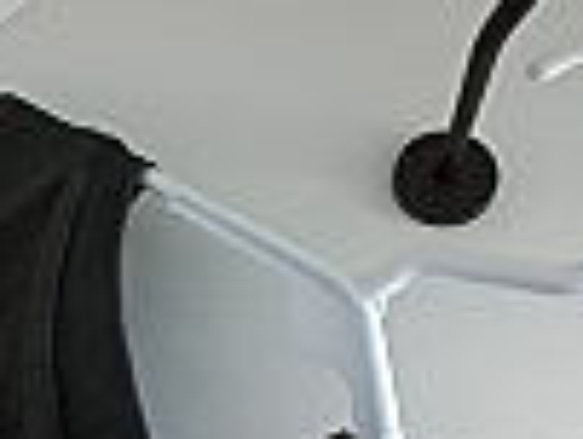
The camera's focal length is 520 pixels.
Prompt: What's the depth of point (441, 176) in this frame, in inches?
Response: 7 inches

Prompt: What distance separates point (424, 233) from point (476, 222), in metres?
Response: 0.02 metres

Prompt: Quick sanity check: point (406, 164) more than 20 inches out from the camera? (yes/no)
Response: no

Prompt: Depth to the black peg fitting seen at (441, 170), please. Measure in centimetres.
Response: 19 centimetres

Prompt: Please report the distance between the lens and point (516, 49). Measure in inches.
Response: 8 inches

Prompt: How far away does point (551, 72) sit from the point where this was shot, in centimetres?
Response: 21 centimetres

